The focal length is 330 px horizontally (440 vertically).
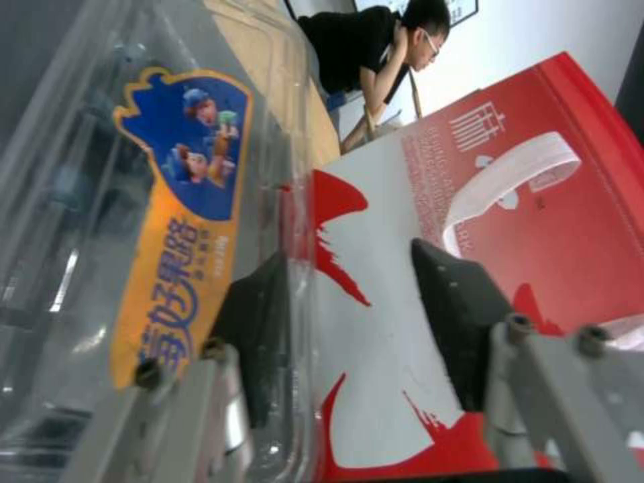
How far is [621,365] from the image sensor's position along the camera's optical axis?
0.205 ft

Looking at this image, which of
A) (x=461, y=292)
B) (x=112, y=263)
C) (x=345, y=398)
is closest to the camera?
(x=461, y=292)

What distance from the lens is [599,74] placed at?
3050mm

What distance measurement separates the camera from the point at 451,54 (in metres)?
2.861

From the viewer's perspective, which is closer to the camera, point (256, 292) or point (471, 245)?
point (256, 292)

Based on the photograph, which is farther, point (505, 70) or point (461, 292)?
point (505, 70)

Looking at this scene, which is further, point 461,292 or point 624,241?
point 624,241

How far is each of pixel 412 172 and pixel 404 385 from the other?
0.140 meters

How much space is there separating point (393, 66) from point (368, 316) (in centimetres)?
146.6

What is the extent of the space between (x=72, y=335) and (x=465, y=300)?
153 millimetres

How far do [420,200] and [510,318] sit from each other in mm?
216

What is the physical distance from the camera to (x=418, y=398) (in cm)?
23.4

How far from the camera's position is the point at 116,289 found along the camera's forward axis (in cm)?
14.3

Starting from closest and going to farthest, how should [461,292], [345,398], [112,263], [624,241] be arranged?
[461,292] < [112,263] < [624,241] < [345,398]

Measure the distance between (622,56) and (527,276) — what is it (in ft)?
13.155

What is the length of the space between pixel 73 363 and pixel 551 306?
0.868ft

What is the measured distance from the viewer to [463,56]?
287.0 cm

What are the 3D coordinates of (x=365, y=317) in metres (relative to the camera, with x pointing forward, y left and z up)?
(0.266, -0.036, -0.045)

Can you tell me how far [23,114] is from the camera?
5.45 inches

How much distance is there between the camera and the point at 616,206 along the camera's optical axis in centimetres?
20.6

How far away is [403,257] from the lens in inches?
10.59

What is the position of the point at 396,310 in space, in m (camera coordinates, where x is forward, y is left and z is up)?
(0.256, -0.059, -0.039)

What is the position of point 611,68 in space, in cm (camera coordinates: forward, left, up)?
(303.0, -271.4, 123.3)
